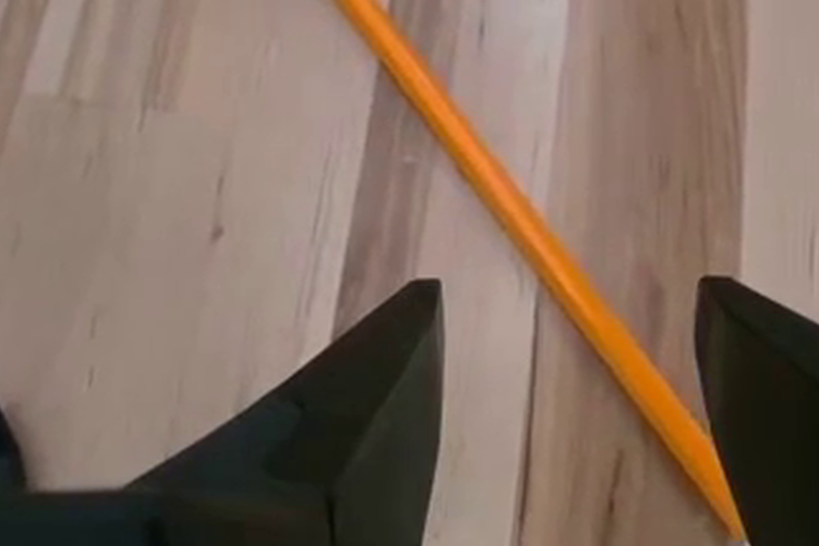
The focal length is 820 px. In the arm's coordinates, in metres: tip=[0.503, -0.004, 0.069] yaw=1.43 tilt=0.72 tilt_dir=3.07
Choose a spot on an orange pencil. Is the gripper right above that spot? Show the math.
Orange pencil: at (514, 218)
Where the gripper would land: (571, 369)
Error right in the picture ≈ -0.012 m
Error up in the picture ≈ 0.032 m
Picture right, in the arm's axes = (cos(yaw), sin(yaw)) = (cos(1.43), sin(1.43)) = (0.140, 0.990)
Picture up, in the arm's axes = (-sin(yaw), cos(yaw)) = (-0.990, 0.140)
Move = error right · picture right + error up · picture up = -0.012 · (0.140, 0.990) + 0.032 · (-0.990, 0.140) = (-0.033, -0.007) m
New position = tip + move = (0.503, -0.004) + (-0.033, -0.007) = (0.470, -0.011) m
Length of the move = √((-0.033)² + (-0.007)²) = 0.034 m
Lined up (within 0.02 m)? 0.034 ≥ 0.02, so no
